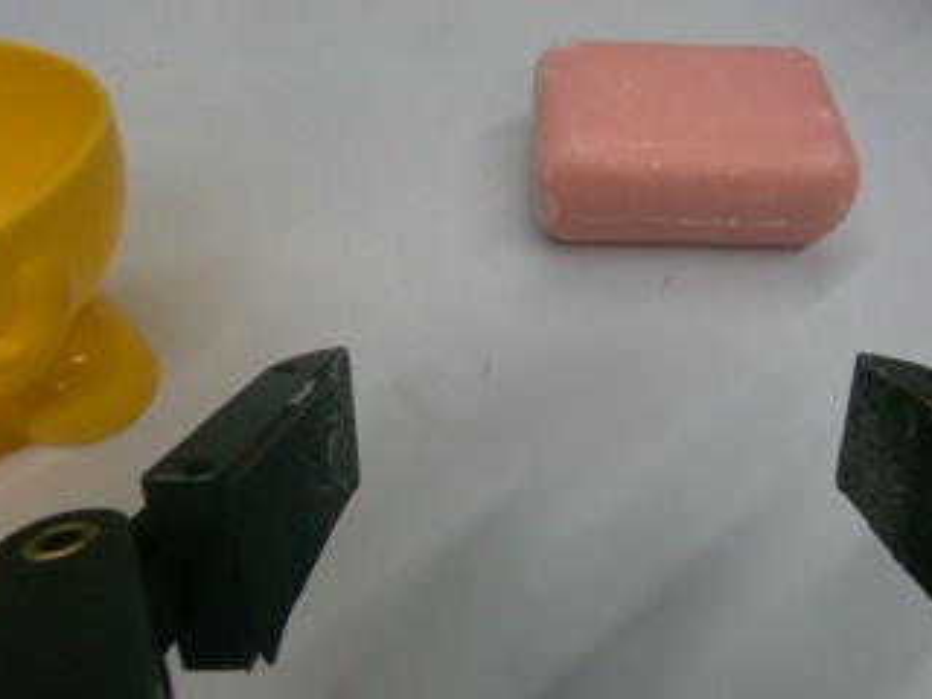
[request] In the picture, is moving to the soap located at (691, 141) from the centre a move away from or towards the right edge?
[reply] Towards.
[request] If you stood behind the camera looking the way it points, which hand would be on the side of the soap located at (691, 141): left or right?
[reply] Right.
